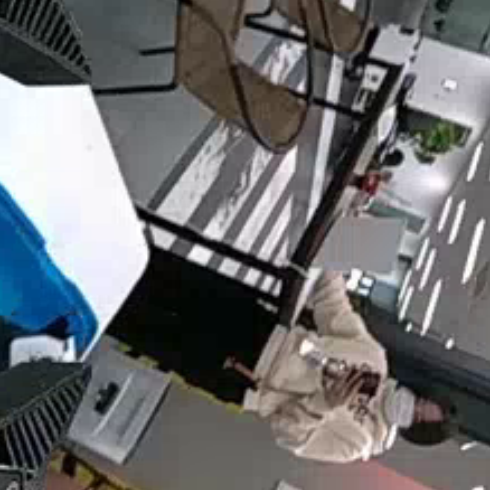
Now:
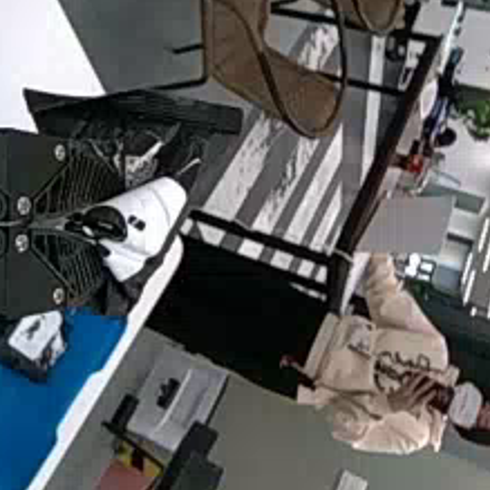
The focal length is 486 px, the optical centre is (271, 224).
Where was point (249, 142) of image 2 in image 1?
[207, 148]
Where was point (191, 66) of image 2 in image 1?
[160, 70]
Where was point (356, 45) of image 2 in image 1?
[321, 65]
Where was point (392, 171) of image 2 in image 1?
[349, 190]
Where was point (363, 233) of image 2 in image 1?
[319, 249]
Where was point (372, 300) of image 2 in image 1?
[321, 313]
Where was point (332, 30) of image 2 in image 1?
[296, 46]
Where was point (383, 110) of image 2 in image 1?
[338, 128]
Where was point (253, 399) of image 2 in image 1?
[197, 406]
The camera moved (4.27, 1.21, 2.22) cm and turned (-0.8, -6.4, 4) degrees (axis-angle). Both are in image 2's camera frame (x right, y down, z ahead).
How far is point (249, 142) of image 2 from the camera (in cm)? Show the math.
In image 1: (207, 148)
Lens distortion: small
Corrected for the turn = (207, 148) rotated by (0.8, 6.4, -4) degrees = (256, 144)
Shift in x = 256 - 249 = 7 px, too small to triangulate
Depth by eye ≈ 294.2 cm
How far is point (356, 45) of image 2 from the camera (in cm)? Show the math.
In image 1: (321, 65)
Lens distortion: small
Corrected for the turn = (321, 65) rotated by (0.8, 6.4, -4) degrees = (365, 50)
Shift in x = 365 - 356 = 9 px, too small to triangulate
Depth by eye ≈ 439.5 cm
